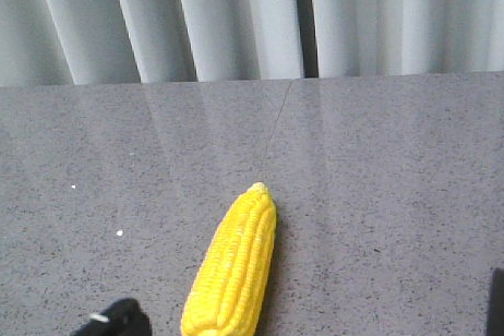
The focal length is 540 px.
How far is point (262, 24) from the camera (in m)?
0.735
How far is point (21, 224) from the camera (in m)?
0.509
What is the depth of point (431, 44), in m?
0.711
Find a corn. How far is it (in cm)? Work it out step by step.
Location: (234, 270)
Edge pixels: (203, 260), (268, 282)
Size in pixels = √((268 − 203)² + (282 − 260)²) = 69 px
Physical size ≈ 4.9 cm
Distance = focal length × physical size / size in pixels = 540 × 4.9 / 69 = 38.3 cm
